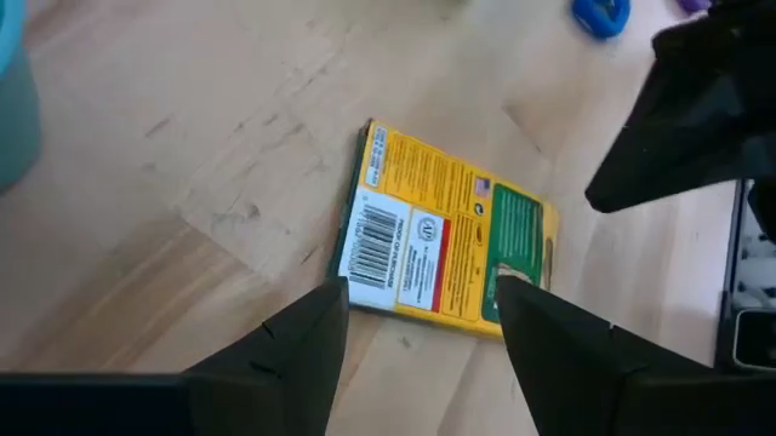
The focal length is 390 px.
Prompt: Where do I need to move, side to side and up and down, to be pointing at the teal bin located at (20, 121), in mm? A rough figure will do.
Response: Left by 99 mm / up by 46 mm.

